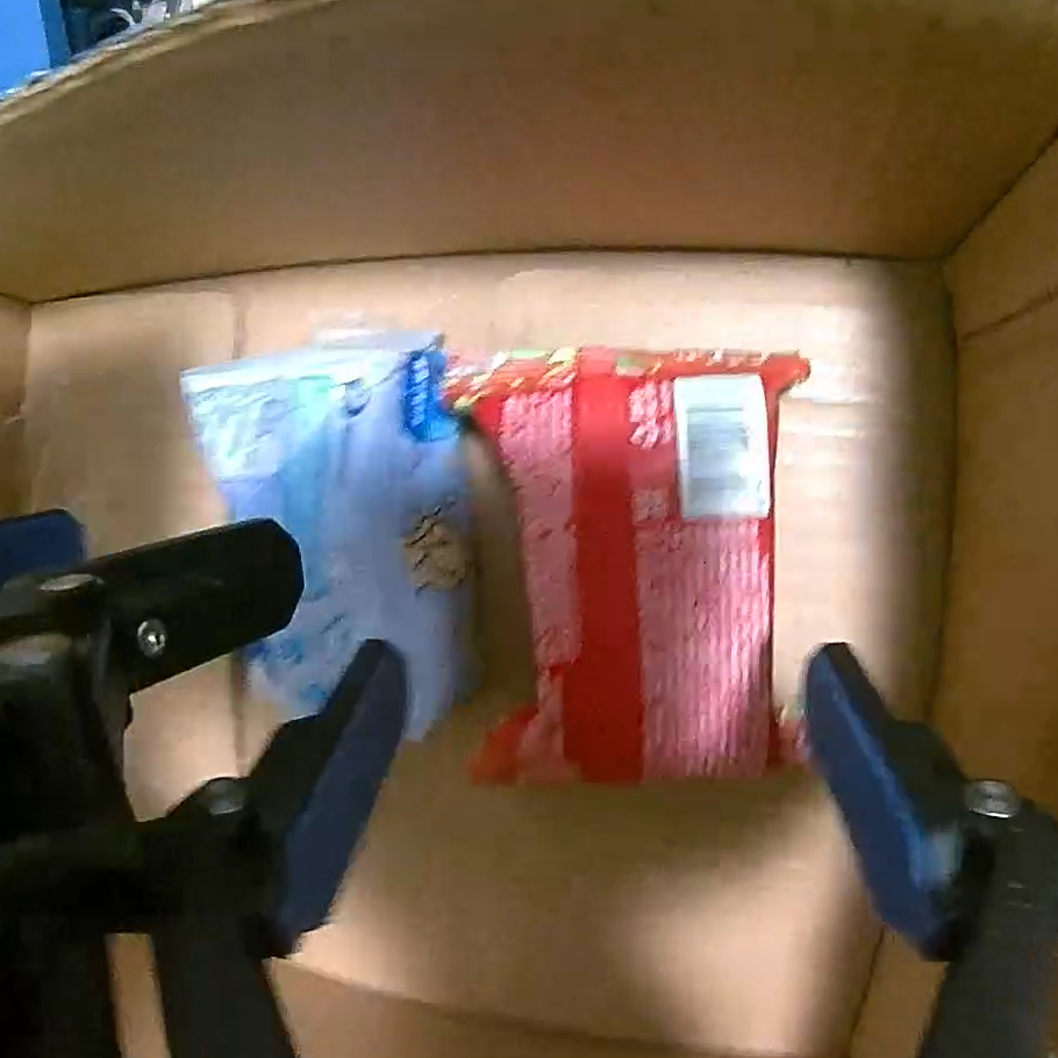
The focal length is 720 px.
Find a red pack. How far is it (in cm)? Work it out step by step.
Position in the image: (655, 560)
Edge pixels: (617, 783), (629, 350)
Apparent span = sqrt((629 - 617)^2 + (783 - 350)^2) = 433 px
Physical span: about 10.1 cm
Depth = focal length * physical span / apparent span = 720 * 10.1 / 433 = 16.8 cm
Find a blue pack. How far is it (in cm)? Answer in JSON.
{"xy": [340, 516], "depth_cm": 14.8}
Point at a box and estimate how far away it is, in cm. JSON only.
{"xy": [491, 133], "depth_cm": 12.1}
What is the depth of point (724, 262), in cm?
17.4
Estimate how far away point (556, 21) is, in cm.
8.8
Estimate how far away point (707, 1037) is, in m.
0.18
